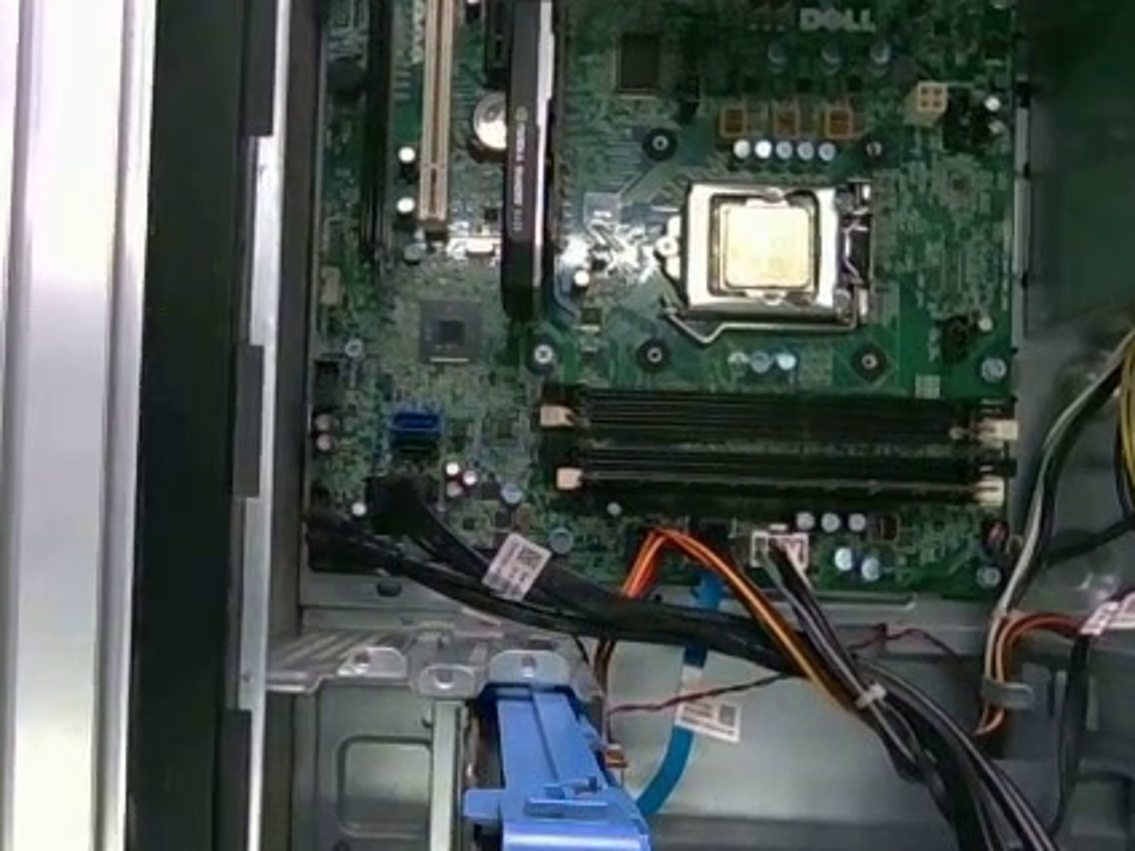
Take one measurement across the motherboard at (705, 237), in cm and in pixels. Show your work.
Actual span: about 24.5 cm
Edges: (319, 220), (1009, 251)
Span in the image = sqrt((1009 - 319)^2 + (251 - 220)^2) = 691 px
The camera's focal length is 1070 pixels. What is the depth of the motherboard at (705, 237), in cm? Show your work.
Depth = focal length * actual span / span in the image = 1070 * 24.5 / 691 = 37.9 cm
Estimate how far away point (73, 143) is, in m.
0.40
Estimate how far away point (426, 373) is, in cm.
37.6
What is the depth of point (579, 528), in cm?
37.1
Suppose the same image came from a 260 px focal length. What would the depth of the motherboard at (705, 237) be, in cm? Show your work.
Depth = focal length * actual span / span in the image = 260 * 24.5 / 691 = 9.2 cm
